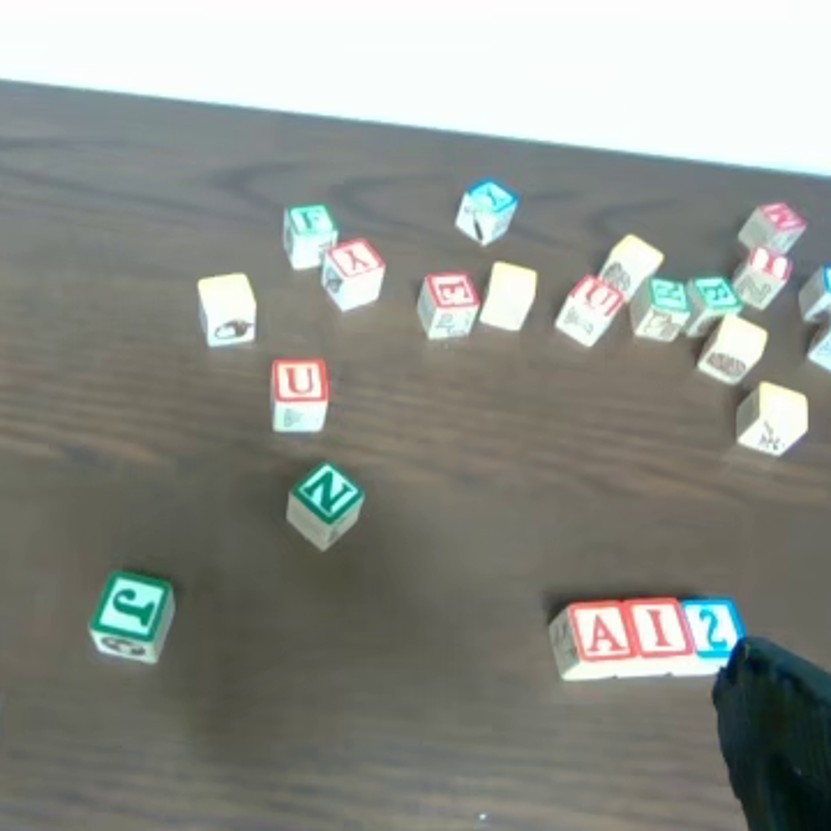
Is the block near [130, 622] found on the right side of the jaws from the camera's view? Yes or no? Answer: no
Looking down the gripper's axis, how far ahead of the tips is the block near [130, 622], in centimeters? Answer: 19.3 centimeters
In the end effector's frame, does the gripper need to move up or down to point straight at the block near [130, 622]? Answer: down
